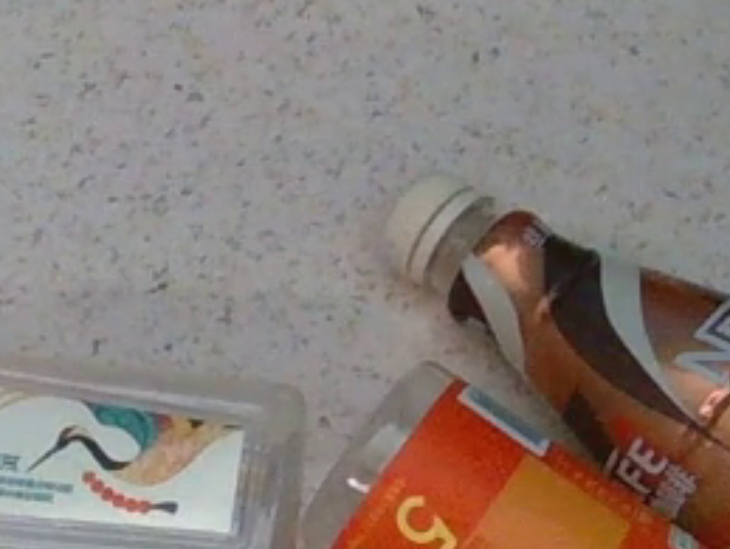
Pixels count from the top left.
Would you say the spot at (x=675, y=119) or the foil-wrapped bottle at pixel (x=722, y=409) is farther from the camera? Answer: The spot at (x=675, y=119).
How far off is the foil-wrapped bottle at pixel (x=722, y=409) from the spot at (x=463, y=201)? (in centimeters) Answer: 9.0cm.
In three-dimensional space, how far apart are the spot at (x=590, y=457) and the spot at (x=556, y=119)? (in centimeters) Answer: 12.1cm.
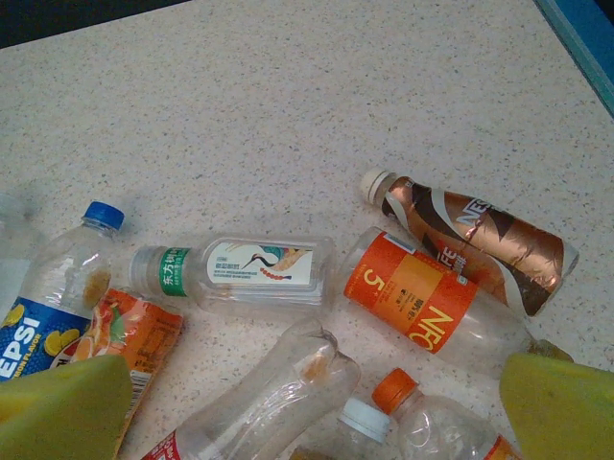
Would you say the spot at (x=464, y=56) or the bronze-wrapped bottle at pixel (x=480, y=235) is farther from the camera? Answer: The spot at (x=464, y=56).
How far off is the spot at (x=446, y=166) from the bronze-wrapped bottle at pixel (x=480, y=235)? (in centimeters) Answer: 10.9cm.
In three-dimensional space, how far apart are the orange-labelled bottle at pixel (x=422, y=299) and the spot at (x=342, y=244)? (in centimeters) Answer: 10.1cm.
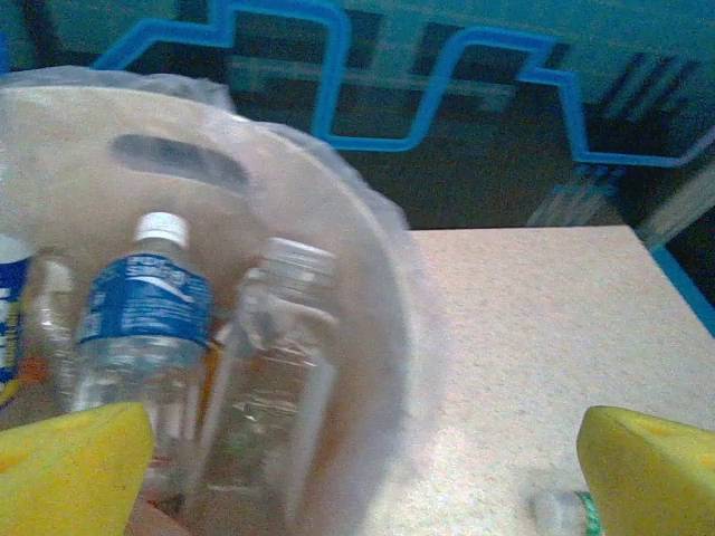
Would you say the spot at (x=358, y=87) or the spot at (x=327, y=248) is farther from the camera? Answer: The spot at (x=358, y=87).
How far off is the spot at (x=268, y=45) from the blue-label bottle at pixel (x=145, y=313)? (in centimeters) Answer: 27.2cm.
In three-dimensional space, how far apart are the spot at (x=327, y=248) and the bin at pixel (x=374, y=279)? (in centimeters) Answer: 4.4cm.
